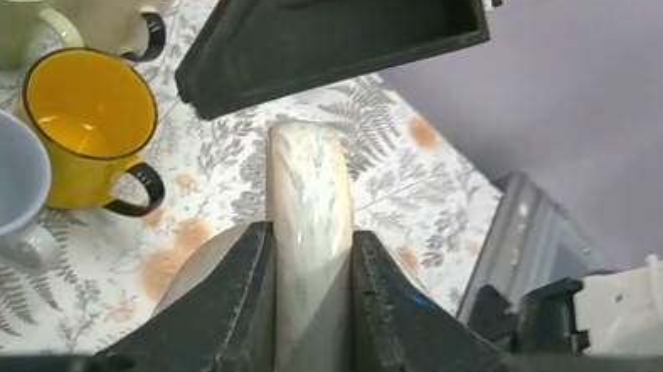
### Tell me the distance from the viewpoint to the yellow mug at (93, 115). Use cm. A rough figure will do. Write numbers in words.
Forty-nine centimetres.

